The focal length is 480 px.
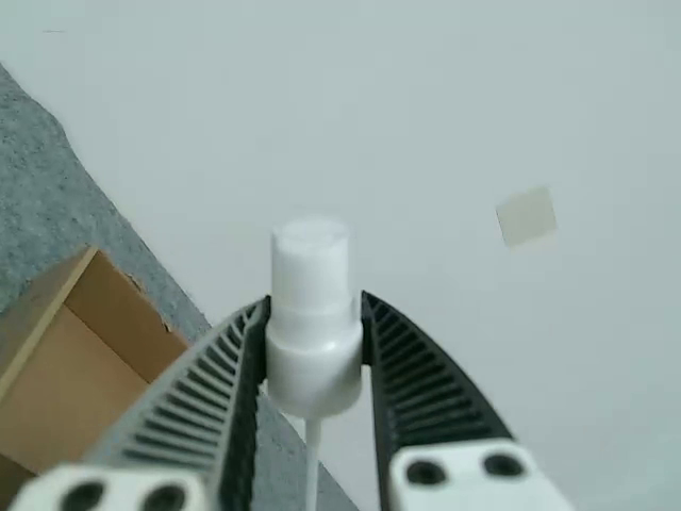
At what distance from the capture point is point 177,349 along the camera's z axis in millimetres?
380

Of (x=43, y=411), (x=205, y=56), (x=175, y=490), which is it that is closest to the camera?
(x=175, y=490)

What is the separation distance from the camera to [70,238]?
1.335 ft

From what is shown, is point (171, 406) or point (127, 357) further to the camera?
point (127, 357)

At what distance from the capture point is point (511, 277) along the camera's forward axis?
561mm

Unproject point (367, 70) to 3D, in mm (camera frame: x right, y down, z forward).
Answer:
(26, -178, 448)

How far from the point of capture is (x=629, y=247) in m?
0.556

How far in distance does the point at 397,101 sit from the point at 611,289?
347 millimetres

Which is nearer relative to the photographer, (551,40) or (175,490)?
(175,490)

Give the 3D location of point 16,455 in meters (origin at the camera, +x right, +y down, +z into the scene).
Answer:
(-0.177, 0.106, 0.262)

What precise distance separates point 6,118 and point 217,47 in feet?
0.616

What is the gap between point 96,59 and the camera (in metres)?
0.445

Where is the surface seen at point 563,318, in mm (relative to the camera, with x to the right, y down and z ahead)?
(274, 69, 591)

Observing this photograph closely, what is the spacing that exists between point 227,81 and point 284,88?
0.054 m

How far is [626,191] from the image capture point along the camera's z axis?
52.8 cm

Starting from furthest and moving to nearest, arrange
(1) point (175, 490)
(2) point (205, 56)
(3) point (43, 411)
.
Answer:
(2) point (205, 56) → (3) point (43, 411) → (1) point (175, 490)

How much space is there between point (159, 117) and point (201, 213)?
101 mm

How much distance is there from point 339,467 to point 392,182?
14.59 inches

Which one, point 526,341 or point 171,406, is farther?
point 526,341

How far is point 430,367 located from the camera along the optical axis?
0.330 ft

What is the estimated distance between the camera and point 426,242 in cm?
53.4

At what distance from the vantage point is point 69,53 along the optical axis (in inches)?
17.35

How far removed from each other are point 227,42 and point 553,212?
38.2cm
